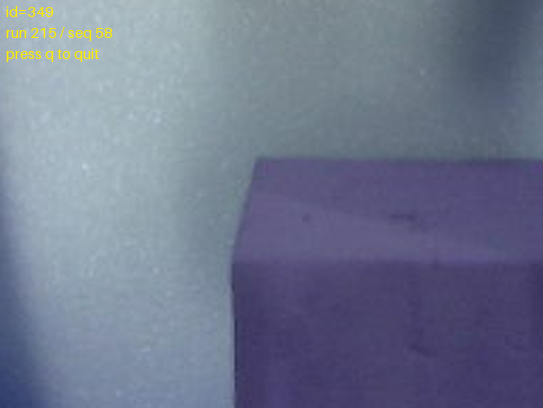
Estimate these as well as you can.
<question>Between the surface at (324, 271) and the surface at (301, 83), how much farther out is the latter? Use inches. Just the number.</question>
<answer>2.0</answer>
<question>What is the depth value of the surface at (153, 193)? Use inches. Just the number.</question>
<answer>8.0</answer>
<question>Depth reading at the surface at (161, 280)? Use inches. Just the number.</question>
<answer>8.2</answer>
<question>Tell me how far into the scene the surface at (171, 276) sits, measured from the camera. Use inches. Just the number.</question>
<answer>8.2</answer>
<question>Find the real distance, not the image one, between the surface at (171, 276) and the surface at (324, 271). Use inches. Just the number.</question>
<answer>2.8</answer>
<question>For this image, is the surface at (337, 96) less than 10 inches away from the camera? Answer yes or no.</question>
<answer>yes</answer>
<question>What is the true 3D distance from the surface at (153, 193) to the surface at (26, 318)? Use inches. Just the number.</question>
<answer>1.5</answer>
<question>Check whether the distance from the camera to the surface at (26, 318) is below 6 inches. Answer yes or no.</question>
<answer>no</answer>
